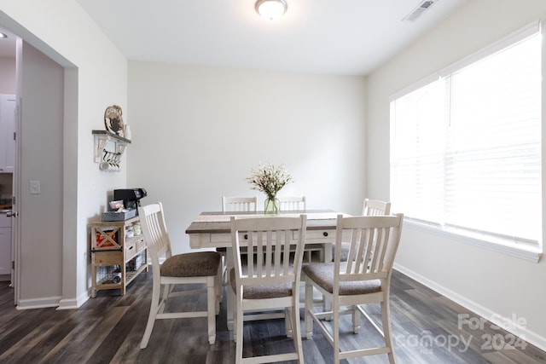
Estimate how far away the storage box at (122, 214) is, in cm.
252.1
